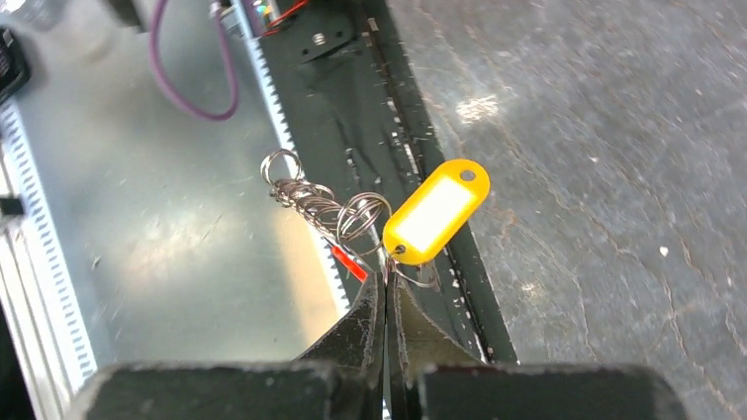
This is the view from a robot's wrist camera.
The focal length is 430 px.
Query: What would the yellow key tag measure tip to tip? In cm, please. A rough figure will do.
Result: About 5 cm.
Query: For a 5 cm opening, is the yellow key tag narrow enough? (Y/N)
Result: Y.
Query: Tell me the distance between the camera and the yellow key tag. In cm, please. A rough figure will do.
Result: About 15 cm.
